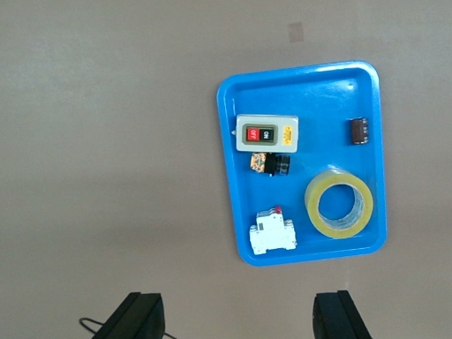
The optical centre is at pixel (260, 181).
Q: Where is the tape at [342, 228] located with respect to the camera? Answer as x, y, z in millimetres, with axes x right, y down, z forward.
A: [141, 80, 586]
